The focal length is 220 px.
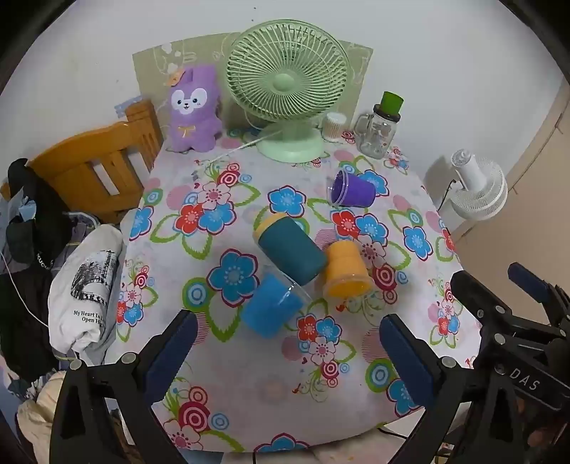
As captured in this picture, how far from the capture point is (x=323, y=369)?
28.4 cm

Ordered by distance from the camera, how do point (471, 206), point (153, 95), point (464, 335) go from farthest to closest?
point (471, 206) > point (153, 95) > point (464, 335)

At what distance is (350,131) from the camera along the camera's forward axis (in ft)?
1.940

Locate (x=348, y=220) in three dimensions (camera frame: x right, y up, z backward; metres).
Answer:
(0.121, 0.056, -0.417)

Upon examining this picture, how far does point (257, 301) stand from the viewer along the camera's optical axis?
266 mm

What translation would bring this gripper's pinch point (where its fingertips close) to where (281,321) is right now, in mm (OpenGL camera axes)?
(-7, -60, -144)

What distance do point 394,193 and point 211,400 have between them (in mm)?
559

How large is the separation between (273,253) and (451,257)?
0.406 metres

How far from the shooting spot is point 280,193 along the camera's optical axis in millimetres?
432

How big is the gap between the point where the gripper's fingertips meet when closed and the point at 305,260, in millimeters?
185

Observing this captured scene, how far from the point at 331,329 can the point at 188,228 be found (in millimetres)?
304

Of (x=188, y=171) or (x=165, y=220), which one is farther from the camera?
(x=188, y=171)

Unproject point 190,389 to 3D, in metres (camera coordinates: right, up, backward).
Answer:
(-0.141, -0.205, -0.250)

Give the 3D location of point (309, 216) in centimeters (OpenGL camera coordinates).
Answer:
(4.2, 6.1, -41.1)

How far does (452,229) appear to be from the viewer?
1264mm

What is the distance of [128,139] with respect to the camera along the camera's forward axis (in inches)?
17.03

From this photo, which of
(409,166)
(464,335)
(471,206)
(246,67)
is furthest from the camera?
(471,206)

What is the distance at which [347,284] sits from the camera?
296 mm

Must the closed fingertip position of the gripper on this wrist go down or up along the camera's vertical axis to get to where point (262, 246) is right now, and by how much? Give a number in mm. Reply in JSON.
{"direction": "up", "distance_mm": 38}

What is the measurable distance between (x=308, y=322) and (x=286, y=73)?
1.277ft

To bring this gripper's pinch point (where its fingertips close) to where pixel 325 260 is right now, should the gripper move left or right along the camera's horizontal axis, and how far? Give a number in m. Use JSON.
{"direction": "right", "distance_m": 0.057}

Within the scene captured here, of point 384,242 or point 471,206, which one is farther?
point 471,206

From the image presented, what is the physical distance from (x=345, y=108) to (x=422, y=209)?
0.358 meters

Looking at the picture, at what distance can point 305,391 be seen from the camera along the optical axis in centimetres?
26.7

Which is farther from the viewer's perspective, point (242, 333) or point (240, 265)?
point (240, 265)

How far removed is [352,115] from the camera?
0.548 metres

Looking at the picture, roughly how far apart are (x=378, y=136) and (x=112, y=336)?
82.7 cm
